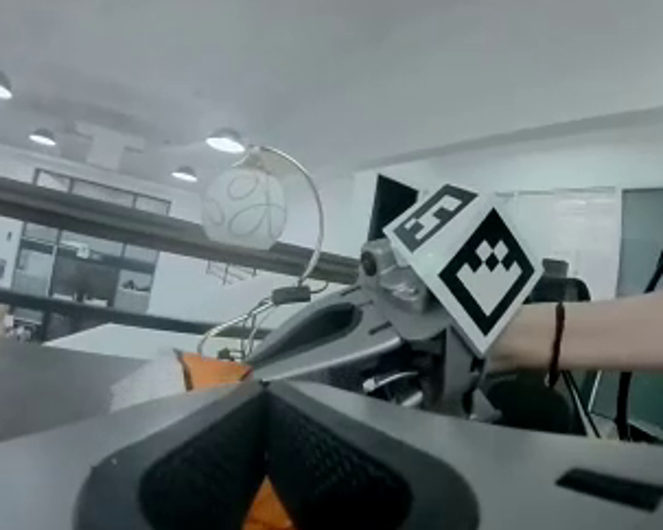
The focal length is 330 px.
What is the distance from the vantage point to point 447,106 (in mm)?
2892

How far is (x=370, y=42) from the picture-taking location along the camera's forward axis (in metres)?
3.215

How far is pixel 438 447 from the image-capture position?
0.247 ft

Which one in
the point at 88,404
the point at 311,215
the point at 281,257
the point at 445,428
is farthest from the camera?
the point at 311,215

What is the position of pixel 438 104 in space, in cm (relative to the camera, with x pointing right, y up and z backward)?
(108.5, 152.1, -296.5)

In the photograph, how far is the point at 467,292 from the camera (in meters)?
0.173

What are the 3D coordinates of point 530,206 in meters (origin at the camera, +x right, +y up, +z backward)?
(2.594, 0.684, -4.044)

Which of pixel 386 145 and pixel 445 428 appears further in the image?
pixel 386 145

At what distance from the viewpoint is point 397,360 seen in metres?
0.196

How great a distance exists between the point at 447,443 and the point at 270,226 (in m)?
0.399

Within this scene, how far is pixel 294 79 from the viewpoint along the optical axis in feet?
12.619

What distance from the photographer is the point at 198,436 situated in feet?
0.248

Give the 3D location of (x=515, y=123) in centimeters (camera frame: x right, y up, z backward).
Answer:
(151.0, 107.6, -240.4)

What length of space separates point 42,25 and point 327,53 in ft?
11.791

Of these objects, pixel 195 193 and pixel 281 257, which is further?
pixel 195 193

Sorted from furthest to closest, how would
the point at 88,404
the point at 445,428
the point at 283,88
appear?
the point at 283,88 > the point at 88,404 > the point at 445,428

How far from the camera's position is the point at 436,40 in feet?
9.414

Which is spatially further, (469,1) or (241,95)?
(241,95)

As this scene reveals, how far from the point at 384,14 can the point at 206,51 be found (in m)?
2.122

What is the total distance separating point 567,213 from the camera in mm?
3679

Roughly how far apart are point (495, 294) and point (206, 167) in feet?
20.020

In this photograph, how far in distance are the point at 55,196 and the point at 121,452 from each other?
2.155ft
